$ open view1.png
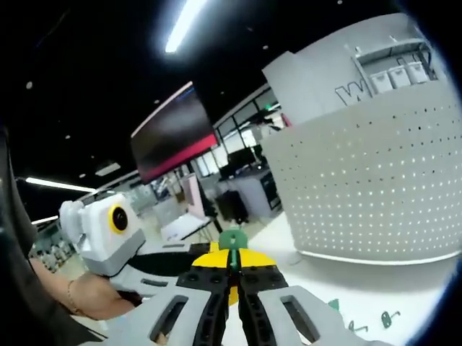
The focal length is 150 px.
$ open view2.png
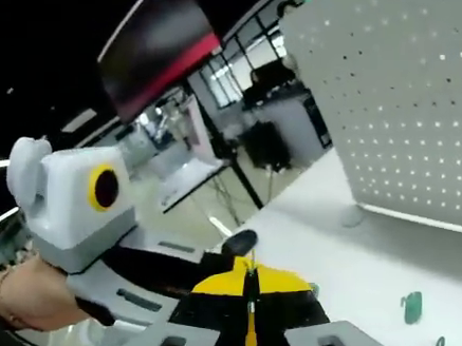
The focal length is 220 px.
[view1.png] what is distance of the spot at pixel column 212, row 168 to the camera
18.0 ft

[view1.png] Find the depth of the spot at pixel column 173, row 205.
13.8 ft

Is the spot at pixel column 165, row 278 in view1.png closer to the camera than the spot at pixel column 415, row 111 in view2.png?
yes

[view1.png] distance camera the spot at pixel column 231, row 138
16.4 ft

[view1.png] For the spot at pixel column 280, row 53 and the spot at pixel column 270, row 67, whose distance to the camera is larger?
the spot at pixel column 270, row 67

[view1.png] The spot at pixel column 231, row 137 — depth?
16.3 ft

